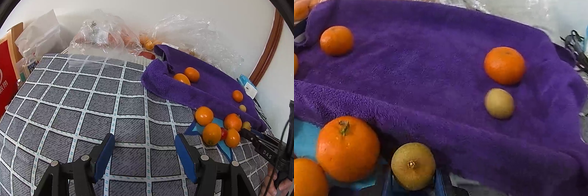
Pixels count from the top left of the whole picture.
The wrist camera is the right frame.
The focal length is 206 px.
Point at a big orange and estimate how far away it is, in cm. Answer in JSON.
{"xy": [347, 148], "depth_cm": 11.1}
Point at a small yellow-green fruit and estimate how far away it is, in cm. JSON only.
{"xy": [413, 166], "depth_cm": 10.9}
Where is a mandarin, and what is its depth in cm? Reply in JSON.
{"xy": [504, 65], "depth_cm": 17.3}
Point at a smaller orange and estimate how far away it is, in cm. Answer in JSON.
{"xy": [304, 185], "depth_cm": 10.2}
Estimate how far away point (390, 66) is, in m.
0.203
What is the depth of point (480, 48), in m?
0.231
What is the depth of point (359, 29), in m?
0.265
